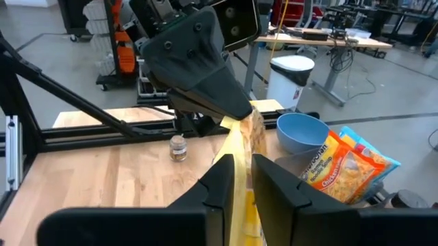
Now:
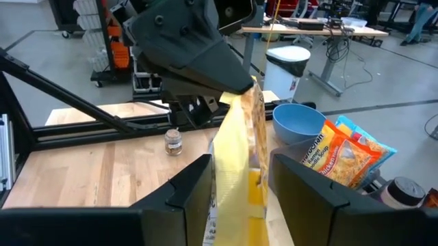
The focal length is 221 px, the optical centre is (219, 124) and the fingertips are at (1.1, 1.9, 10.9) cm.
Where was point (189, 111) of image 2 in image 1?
[193, 121]
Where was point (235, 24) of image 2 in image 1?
[240, 43]
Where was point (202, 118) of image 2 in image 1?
[206, 129]
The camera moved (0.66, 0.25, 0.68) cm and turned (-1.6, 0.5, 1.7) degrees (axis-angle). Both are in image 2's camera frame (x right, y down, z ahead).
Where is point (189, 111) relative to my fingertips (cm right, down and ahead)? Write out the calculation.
Same point in image 1: (193, 121)
Lens distortion: small
With the camera's turn undone = (193, 121) rotated by (1.6, -0.5, -1.7) degrees = (191, 116)
Parallax in y = 116 - 111 = 5 px, too small to triangulate
Depth: about 21.9 cm
Right of the camera = (x - centre x) * depth / focal length = (189 - 219) * 21.9 / 221 = -3.0 cm
Down from the camera = (y - centre y) * depth / focal length = (111 - 124) * 21.9 / 221 = -1.3 cm
Offset = (right, down, depth) - fingertips = (-3.0, -1.3, 21.9) - (1.1, 1.9, 10.9) = (-4.1, -3.2, 11.0) cm
Between the fingers? no
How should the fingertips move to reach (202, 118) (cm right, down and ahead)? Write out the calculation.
Same point in image 1: (206, 129)
Lens distortion: small
With the camera's turn undone = (206, 129) rotated by (1.6, -0.5, -1.7) degrees = (204, 123)
Parallax in y = 123 - 118 = 5 px, too small to triangulate
Depth: about 23.4 cm
Right of the camera = (x - centre x) * depth / focal length = (202 - 219) * 23.4 / 221 = -1.8 cm
Down from the camera = (y - centre y) * depth / focal length = (118 - 124) * 23.4 / 221 = -0.6 cm
Offset = (right, down, depth) - fingertips = (-1.8, -0.6, 23.4) - (1.1, 1.9, 10.9) = (-2.9, -2.5, 12.5) cm
Between the fingers? no
